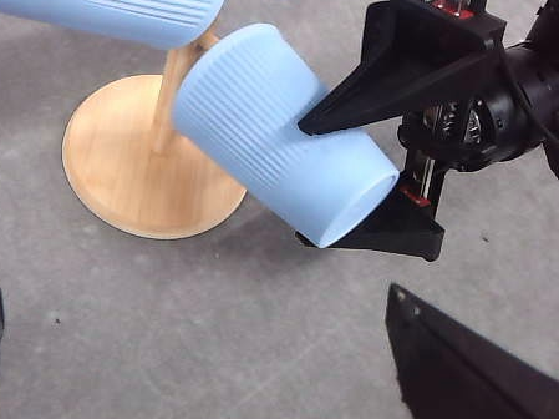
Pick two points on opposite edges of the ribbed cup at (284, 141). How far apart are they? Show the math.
True size ≈ 11.8 cm
Endpoints: (204, 55), (359, 222)
Apparent size = sqrt((359 - 204)^2 + (222 - 55)^2) = 228 px
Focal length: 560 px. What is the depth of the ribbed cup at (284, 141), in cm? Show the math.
Depth = focal length * true size / apparent size = 560 * 11.8 / 228 = 29.0 cm
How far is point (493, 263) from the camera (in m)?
0.467
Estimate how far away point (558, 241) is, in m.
0.492
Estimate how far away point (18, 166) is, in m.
0.434
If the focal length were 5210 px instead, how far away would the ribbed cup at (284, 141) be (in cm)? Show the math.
Depth = focal length * true size / apparent size = 5210 * 11.8 / 228 = 269.6 cm
